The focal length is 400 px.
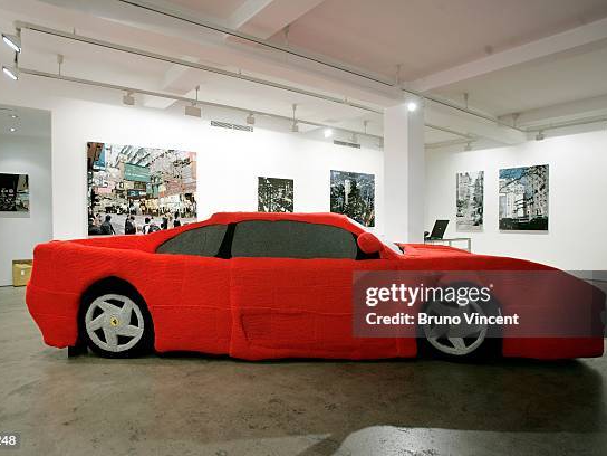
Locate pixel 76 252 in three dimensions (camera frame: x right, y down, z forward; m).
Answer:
(-1.69, 0.18, 2.91)

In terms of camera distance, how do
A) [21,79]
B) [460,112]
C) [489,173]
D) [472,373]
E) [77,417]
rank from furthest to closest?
[489,173], [460,112], [21,79], [472,373], [77,417]

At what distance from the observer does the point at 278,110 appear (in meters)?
7.65

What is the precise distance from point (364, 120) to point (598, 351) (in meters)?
6.66

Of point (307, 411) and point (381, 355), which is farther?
point (381, 355)

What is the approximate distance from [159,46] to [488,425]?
174 inches

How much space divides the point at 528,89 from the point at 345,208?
13.8 ft

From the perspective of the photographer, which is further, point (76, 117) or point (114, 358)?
point (76, 117)

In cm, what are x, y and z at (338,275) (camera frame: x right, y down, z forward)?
(24, 33, 281)

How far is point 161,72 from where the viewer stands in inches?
224

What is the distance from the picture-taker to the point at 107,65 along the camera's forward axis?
5.41 metres

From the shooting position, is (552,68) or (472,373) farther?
(552,68)

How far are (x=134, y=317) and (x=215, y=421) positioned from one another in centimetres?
125

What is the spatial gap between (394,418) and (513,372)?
44.9 inches

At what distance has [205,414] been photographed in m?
2.11

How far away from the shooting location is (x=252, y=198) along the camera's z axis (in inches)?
307

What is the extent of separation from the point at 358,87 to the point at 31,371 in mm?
5015

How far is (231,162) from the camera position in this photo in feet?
24.5

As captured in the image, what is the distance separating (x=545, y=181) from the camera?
887 cm

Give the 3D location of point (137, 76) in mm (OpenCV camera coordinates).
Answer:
(-2456, -2239, 5836)

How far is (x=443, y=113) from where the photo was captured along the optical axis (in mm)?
7136

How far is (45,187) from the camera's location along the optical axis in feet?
23.9

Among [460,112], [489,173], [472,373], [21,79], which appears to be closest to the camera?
[472,373]
